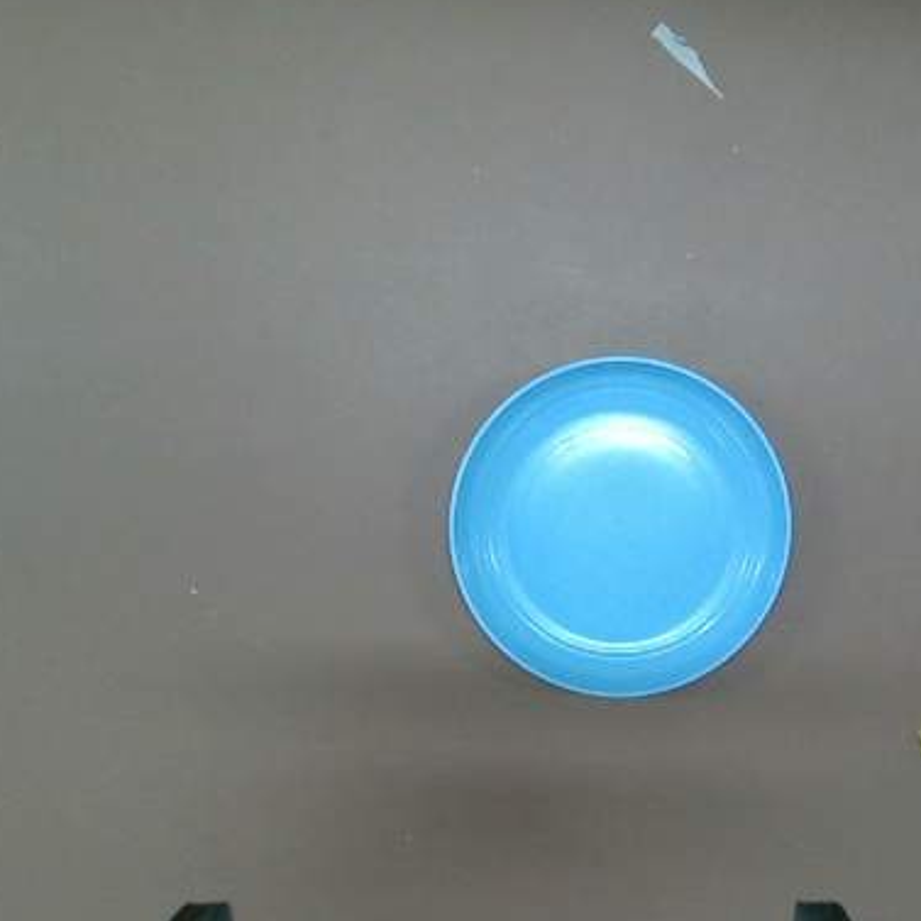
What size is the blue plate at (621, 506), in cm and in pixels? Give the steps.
Actual span: about 19.7 cm
Opposite edges: (450, 526), (790, 526)
Span in pixels = 790 - 450 = 340 px
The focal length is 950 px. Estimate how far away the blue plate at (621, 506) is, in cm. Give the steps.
Depth = focal length * actual span / span in pixels = 950 * 19.7 / 340 = 55.0 cm
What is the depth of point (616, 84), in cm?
54.4
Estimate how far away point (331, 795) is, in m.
0.590
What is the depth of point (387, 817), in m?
0.592
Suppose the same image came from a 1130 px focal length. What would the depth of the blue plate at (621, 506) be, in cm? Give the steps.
Depth = focal length * actual span / span in pixels = 1130 * 19.7 / 340 = 65.5 cm
